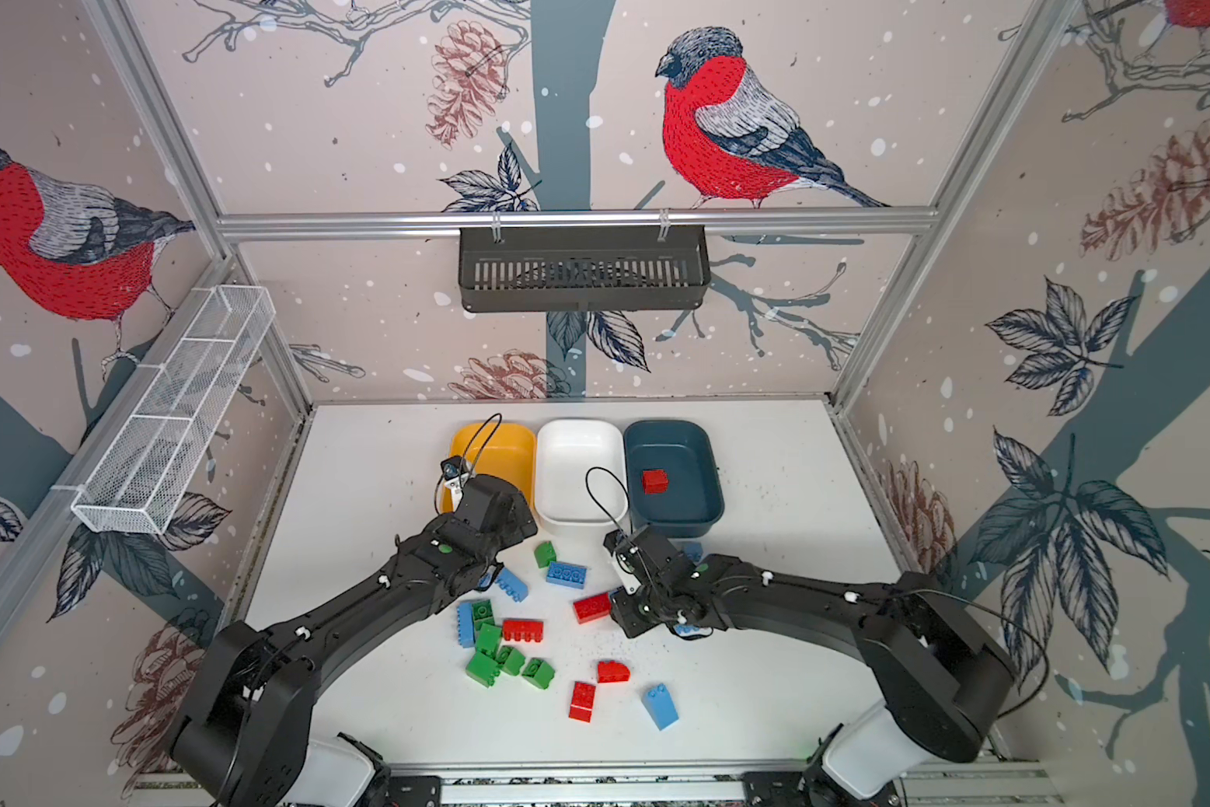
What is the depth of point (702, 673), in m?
0.867
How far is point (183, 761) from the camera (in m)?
0.441
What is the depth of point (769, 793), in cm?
74.6
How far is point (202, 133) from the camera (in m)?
0.853
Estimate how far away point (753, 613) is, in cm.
59.5
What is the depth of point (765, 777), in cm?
76.1
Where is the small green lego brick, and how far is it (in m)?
(545, 553), 0.973 m
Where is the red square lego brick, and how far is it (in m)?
(656, 480), 1.063 m
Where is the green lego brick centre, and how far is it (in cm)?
(488, 637), 87.7 cm
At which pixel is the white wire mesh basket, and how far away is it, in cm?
(165, 445), 75.3 cm
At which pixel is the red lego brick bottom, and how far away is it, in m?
(581, 707), 0.822 m
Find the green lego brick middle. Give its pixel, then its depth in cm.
(510, 660), 85.2 cm
